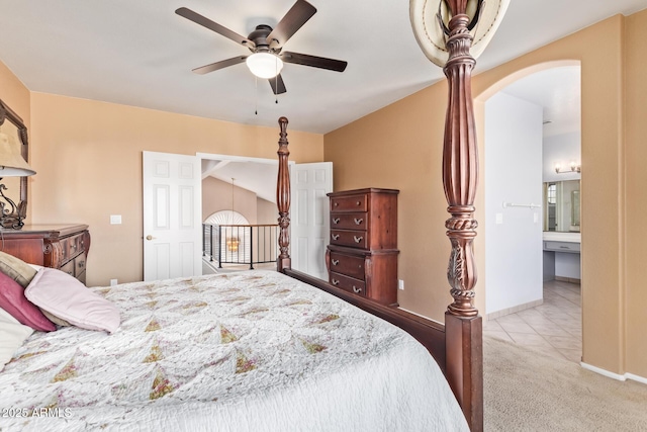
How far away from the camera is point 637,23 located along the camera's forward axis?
2.09 m

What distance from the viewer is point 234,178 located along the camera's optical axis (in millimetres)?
9539

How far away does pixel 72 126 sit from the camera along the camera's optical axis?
353 cm

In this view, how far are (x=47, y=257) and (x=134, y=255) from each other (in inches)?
71.4

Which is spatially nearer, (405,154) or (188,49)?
(188,49)

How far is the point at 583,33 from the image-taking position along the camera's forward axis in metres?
2.28

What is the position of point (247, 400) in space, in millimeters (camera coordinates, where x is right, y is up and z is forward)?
(-188, -453, 742)

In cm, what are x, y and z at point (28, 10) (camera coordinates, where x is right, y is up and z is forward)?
(-198, 138, 202)

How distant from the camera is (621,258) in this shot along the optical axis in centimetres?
211

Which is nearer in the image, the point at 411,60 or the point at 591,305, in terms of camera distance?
the point at 591,305

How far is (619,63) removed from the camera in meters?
2.11

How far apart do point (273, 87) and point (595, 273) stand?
9.44 ft

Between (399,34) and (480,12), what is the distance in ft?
4.74

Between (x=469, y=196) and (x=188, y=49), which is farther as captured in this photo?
(x=188, y=49)

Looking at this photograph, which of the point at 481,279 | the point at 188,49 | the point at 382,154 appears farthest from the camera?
the point at 382,154

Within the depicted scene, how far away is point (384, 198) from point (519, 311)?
2.14 meters

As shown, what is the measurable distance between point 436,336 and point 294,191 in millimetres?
3910

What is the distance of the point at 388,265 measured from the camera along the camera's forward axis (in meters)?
3.62

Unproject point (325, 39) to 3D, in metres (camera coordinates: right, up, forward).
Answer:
(0.01, 1.41, 2.41)

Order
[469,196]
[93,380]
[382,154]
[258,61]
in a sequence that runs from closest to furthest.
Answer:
[93,380], [469,196], [258,61], [382,154]

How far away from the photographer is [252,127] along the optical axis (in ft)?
15.0

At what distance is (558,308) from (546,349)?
151cm

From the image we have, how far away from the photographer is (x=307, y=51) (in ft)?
8.50
